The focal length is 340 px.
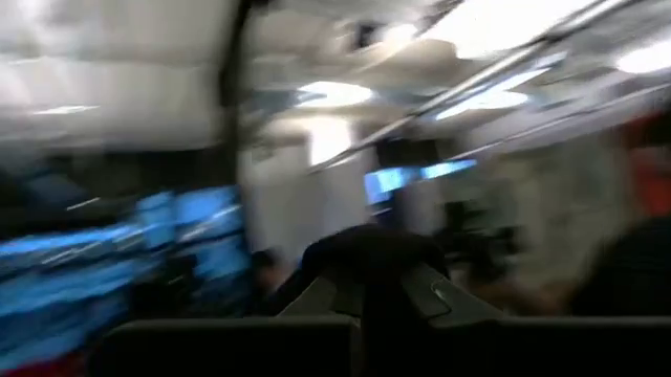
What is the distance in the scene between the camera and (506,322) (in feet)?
0.119

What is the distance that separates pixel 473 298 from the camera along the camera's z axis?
0.065m

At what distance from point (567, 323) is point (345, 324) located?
2.3 centimetres

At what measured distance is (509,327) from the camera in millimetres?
35

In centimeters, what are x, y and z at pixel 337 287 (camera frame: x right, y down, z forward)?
(0.0, 2.0, 7.0)

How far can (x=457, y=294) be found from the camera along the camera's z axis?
6.6 centimetres

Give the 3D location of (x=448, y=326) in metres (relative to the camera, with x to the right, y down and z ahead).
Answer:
(0.017, 0.021, 0.053)

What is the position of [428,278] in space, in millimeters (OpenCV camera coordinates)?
(20, 19, 74)

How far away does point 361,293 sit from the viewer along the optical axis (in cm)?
6.8

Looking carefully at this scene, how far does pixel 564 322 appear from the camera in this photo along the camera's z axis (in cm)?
3.6

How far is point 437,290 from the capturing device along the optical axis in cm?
6.8

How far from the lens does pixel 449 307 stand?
0.061 m

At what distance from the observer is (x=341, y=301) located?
6.4 centimetres
